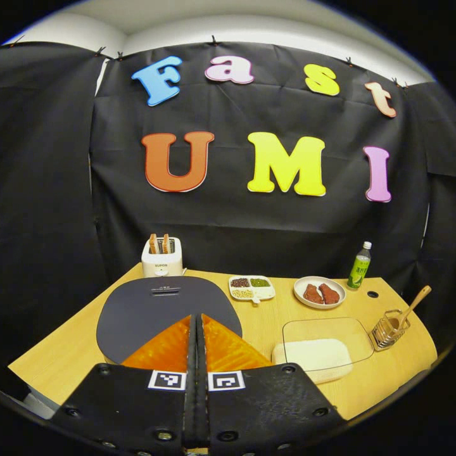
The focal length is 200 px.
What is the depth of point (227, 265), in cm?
89.3
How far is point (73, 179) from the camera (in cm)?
73.7
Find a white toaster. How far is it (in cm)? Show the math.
Pixel: (161, 263)
Endpoints: (141, 258), (181, 256)
Size in pixels = √((181 - 141)² + (258 - 256)²) = 40 px
Actual size ≈ 11.8 cm
Distance = focal length × actual size / size in pixels = 200 × 11.8 / 40 = 59.0 cm
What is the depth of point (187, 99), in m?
0.74
